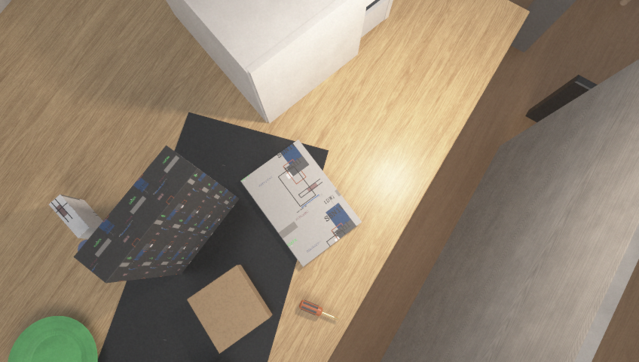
The distance between the lens and the book @ [301, 202] is 80 centimeters.
A straight line from the box @ [229, 308] to the book @ [301, 202] would be 24 centimeters long.
The camera depth at the box @ [229, 308] is 73 centimeters.
